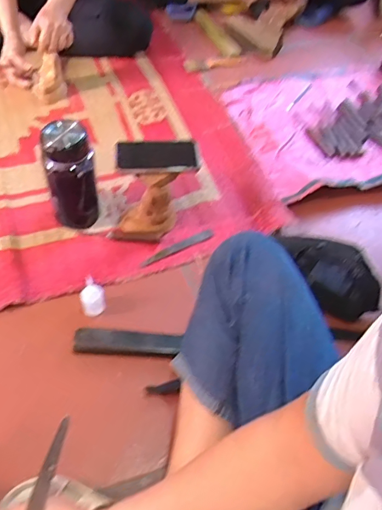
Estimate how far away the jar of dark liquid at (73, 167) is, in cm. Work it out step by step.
Edges: (62, 119), (78, 229)
Real size ~ 21.4 cm
Apparent size = sqrt((78 - 62)**2 + (229 - 119)**2) = 111 px
Focal length ~ 430 px
Distance = focal length * real size / apparent size = 430 * 21.4 / 111 = 82.9 cm
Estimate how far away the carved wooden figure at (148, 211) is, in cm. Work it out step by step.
Edges: (147, 173), (147, 242)
Real size ~ 13.3 cm
Apparent size = 242 - 173 = 69 px
Distance = focal length * real size / apparent size = 430 * 13.3 / 69 = 82.9 cm
